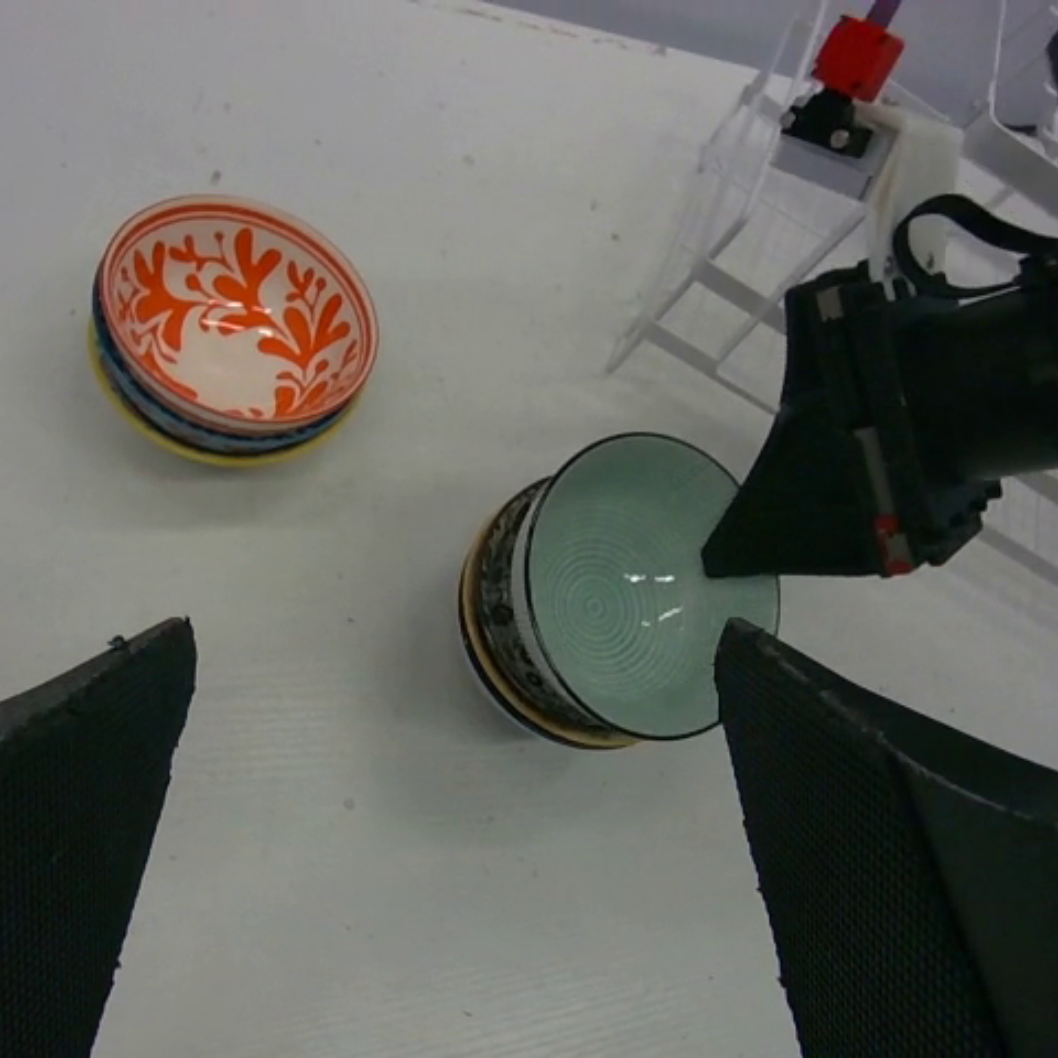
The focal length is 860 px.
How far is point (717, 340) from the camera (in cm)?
57.0
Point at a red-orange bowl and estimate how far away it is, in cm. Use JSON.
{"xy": [234, 311], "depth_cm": 40.6}
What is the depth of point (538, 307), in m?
0.525
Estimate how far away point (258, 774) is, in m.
0.365
